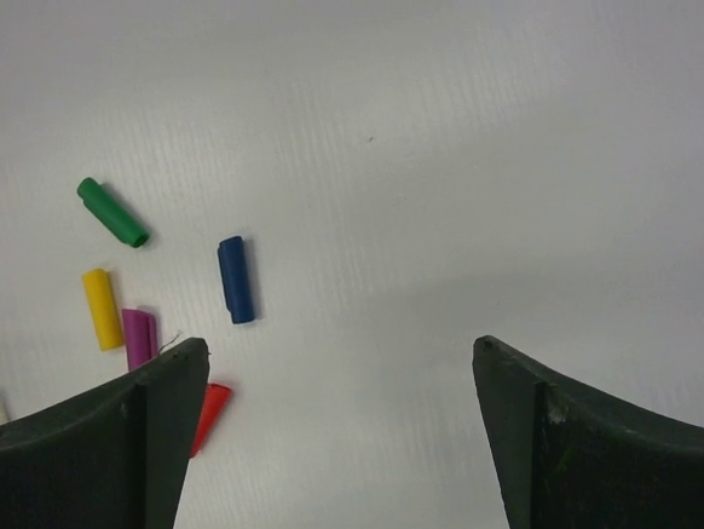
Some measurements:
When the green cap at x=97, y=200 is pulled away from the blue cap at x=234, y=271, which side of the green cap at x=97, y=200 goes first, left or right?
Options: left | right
left
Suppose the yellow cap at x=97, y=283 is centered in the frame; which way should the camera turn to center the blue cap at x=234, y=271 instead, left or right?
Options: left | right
right
